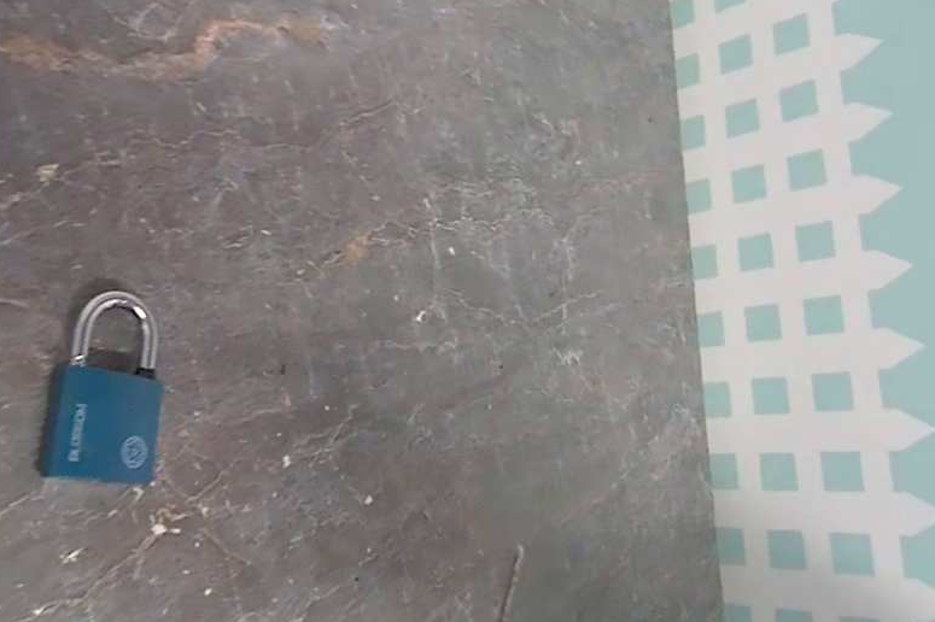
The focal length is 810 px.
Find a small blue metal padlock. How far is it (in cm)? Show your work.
Pixel: (100, 445)
Endpoints: (96, 480), (116, 291)
Span in the image = √((116 − 96)² + (480 − 291)²) = 190 px
Physical span ≈ 6.5 cm
Distance from the camera = focal length × physical span / span in the image = 810 × 6.5 / 190 = 27.7 cm
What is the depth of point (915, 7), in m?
0.668
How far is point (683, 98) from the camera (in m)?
0.800
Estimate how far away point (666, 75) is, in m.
0.729
